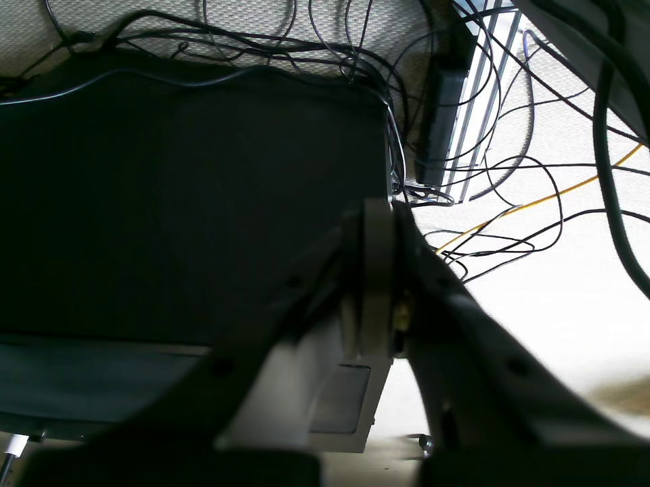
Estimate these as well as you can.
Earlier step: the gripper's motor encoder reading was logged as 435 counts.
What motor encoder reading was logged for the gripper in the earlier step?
435 counts
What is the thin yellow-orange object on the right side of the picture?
It is a thin yellow-orange wire or cable.
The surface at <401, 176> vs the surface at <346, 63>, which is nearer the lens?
the surface at <346, 63>
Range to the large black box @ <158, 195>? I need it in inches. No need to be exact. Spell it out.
sixteen inches
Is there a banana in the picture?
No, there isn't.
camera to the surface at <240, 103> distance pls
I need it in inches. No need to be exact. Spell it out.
twenty-one inches
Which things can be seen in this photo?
The photo shows a large dark box-like object, many tangled thin wires, a thicker black cable, a pale textured surface and a blurry dark gripper.
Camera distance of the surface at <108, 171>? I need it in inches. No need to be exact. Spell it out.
seventeen inches
